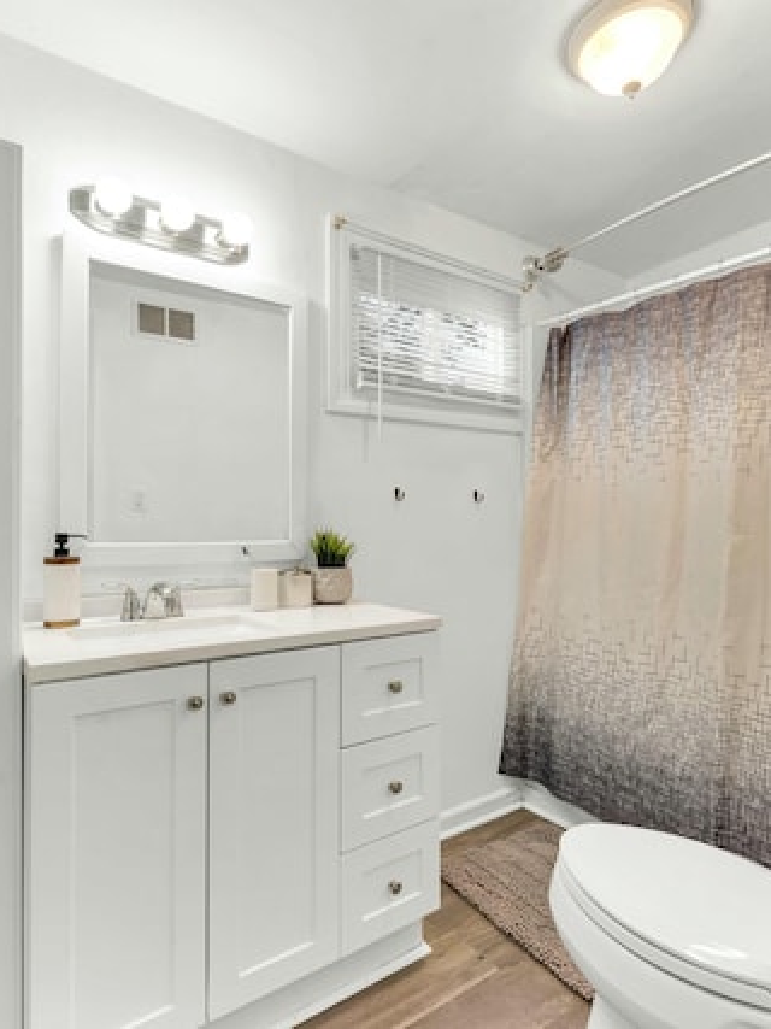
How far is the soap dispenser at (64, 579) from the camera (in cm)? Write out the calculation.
Endpoints: (62, 531), (60, 628)
Actual size ≈ 23.6 cm
Size in the image = √((62 - 60)² + (628 - 531)²) = 97 px
Focal length ≈ 590 px
Distance = focal length · actual size / size in the image = 590 · 23.6 / 97 = 143.5 cm
